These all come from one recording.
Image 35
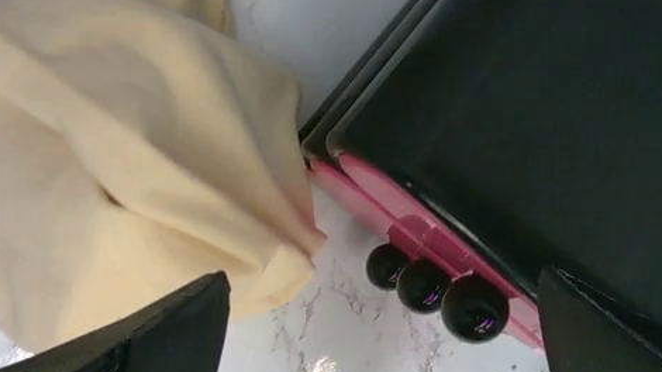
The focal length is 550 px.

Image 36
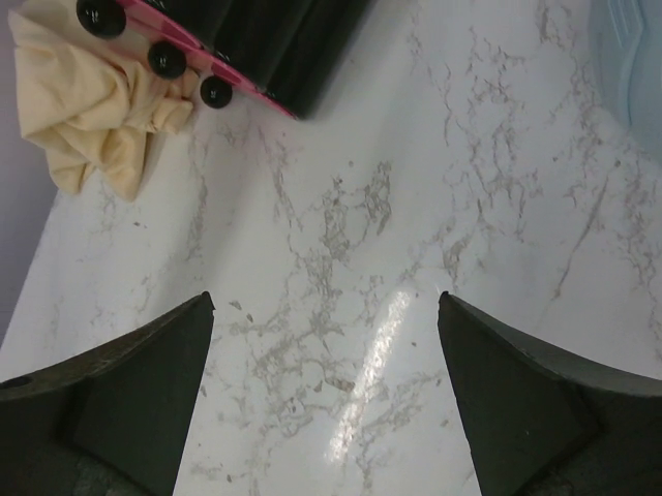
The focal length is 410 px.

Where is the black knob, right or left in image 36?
left

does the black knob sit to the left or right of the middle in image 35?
right

